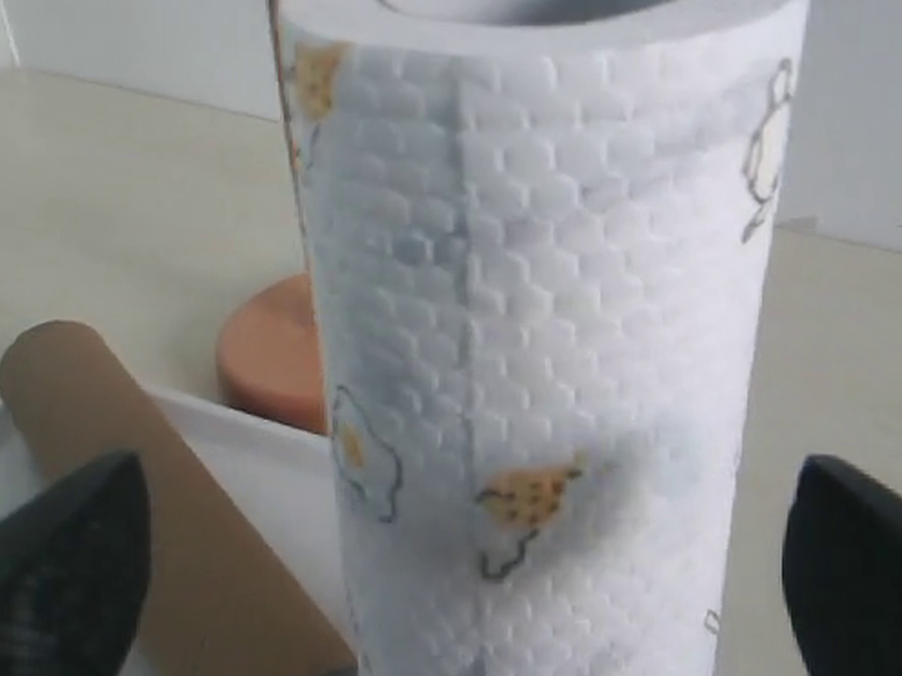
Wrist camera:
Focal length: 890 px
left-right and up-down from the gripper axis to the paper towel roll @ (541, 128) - 9 millimetres to the right, then 50 millimetres up
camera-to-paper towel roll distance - 114 millimetres
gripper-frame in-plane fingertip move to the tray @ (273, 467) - 89 millimetres to the left, then 148 millimetres down
